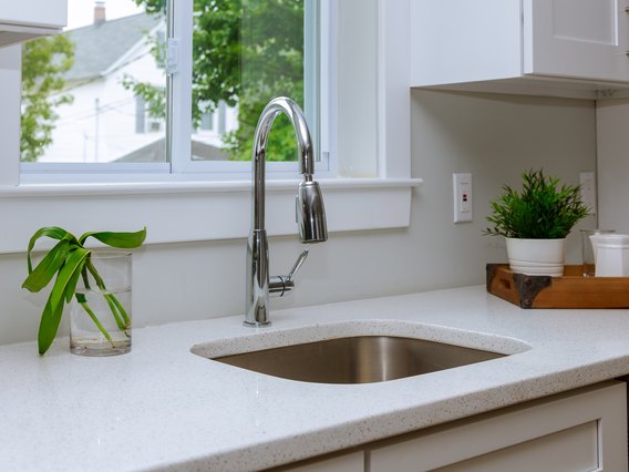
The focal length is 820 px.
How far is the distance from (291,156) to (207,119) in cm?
25

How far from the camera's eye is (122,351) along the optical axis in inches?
50.7

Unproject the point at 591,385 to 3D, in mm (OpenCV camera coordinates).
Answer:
(431, 232, 1264)

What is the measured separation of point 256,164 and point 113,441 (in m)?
0.72

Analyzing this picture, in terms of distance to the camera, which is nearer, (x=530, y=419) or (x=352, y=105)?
(x=530, y=419)

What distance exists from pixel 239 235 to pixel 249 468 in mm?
799

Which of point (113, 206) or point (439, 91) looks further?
point (439, 91)

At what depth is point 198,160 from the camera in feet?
5.71

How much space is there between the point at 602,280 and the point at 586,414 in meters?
0.51

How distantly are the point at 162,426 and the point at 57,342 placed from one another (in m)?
0.53

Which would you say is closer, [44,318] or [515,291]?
[44,318]

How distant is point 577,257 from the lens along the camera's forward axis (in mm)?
2291

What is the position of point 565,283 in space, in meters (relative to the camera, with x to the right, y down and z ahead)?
(0.52, 0.10, 1.68)

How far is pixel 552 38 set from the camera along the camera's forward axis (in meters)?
1.65

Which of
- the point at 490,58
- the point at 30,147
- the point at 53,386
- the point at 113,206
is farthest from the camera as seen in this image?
the point at 30,147

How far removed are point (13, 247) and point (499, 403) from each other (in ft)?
2.63

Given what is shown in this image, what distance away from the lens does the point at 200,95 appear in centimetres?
226

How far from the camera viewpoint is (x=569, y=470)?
1239 millimetres

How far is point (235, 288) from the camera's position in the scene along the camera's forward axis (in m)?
1.63

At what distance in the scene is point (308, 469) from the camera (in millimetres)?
920

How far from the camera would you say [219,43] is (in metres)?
2.17

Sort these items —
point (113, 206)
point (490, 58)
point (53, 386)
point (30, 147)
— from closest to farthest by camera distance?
1. point (53, 386)
2. point (113, 206)
3. point (490, 58)
4. point (30, 147)

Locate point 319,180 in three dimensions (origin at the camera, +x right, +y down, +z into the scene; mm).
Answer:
(11, -119, 1736)
